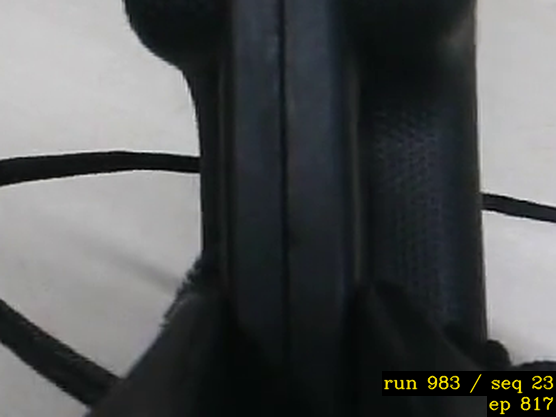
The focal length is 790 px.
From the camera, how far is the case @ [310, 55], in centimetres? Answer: It's roughly 11.0 centimeters from the lens.
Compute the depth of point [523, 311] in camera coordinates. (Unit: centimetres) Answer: Close to 31.5 centimeters.
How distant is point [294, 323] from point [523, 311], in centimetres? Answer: Just about 22.7 centimeters.
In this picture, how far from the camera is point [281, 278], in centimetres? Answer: Around 11.0 centimeters.
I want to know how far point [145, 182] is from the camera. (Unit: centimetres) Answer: Its depth is about 32.8 centimeters.
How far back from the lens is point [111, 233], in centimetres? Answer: Approximately 32.9 centimeters.
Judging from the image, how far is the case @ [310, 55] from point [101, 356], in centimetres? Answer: That's roughly 24.5 centimeters.
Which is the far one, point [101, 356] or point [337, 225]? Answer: Farther: point [101, 356]
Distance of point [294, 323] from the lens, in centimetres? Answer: 11.0 centimeters, roughly.
